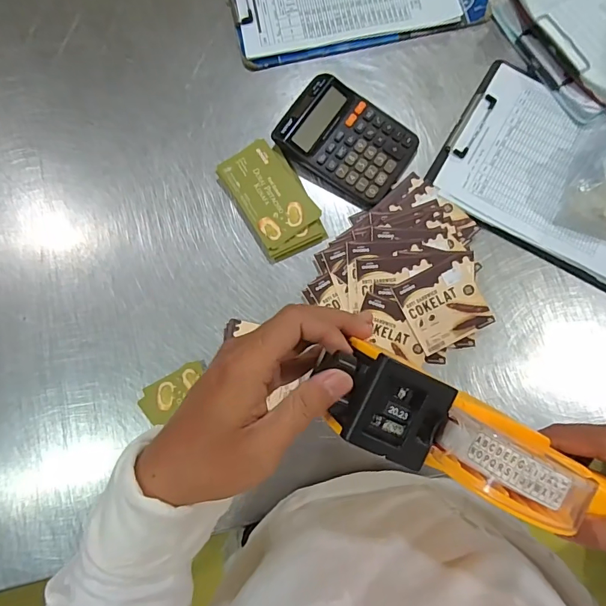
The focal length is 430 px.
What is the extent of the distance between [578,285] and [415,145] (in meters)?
0.263

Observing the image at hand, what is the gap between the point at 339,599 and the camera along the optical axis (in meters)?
0.262

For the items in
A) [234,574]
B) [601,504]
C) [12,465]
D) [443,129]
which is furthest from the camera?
[443,129]

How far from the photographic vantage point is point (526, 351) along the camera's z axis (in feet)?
1.676

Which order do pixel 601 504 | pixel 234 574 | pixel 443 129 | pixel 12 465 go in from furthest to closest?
1. pixel 443 129
2. pixel 12 465
3. pixel 234 574
4. pixel 601 504

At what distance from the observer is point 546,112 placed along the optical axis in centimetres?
56.4

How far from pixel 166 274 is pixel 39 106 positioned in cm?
29.8

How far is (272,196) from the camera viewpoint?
0.541 m

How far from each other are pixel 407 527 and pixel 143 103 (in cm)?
59.7

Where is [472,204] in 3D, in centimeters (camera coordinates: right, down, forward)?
(21.1, -12.2, 53.9)

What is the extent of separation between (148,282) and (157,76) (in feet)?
0.971

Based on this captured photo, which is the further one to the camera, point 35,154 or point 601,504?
point 35,154

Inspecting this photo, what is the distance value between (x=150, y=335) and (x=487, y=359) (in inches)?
16.04

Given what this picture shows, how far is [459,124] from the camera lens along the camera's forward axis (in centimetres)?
56.4

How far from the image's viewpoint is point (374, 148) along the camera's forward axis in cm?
55.0

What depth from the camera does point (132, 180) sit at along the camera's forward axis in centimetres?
57.0

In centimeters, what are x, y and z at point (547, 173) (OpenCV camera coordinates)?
(31.1, -16.5, 55.1)

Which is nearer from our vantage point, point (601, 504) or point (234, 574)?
point (601, 504)

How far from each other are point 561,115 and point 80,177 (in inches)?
24.99

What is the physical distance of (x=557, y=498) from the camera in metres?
0.210

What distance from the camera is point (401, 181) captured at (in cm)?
55.1

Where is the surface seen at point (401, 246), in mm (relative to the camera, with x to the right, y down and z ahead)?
(118, -67, 517)

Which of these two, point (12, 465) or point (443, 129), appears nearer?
point (12, 465)
